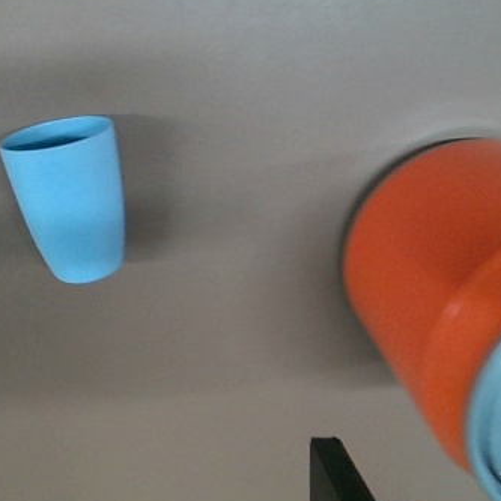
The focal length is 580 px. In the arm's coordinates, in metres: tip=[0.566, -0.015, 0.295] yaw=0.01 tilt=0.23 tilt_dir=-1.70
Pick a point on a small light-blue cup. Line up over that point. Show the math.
Small light-blue cup: at (62, 166)
Spot straight below the gripper: (172, 182)
Gap right in the image ~ -0.070 m
Gap up in the image ~ 0.026 m
Image right, in the arm's axes = (cos(yaw), sin(yaw)) = (cos(0.01), sin(0.01)) = (1.000, 0.010)
Image up, in the arm's axes = (-sin(yaw), cos(yaw)) = (-0.010, 1.000)
Move = gap right * image right + gap up * image up = -0.070 * (1.000, 0.010) + 0.026 * (-0.010, 1.000) = (-0.070, 0.025) m
Target = tip + move = (0.566, -0.015) + (-0.070, 0.025) = (0.496, 0.010) m
Length of the move = sqrt((-0.070)**2 + 0.025**2) = 0.074 m
Lined up to begin with (within 0.02 m)? 0.074 >= 0.02, so no
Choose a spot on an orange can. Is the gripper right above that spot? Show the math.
Orange can: at (500, 265)
Spot straight below the gripper: (172, 182)
Gap right in the image ~ 0.167 m
Gap up in the image ~ 0.000 m
Image right, in the arm's axes = (cos(yaw), sin(yaw)) = (cos(0.01), sin(0.01)) = (1.000, 0.010)
Image up, in the arm's axes = (-sin(yaw), cos(yaw)) = (-0.010, 1.000)
Move = gap right * image right + gap up * image up = 0.167 * (1.000, 0.010) + 0.000 * (-0.010, 1.000) = (0.167, 0.002) m
Target = tip + move = (0.566, -0.015) + (0.167, 0.002) = (0.733, -0.013) m
Length of the move = sqrt(0.167**2 + 0.002**2) = 0.167 m
Lined up (within 0.02 m)? 0.167 >= 0.02, so no
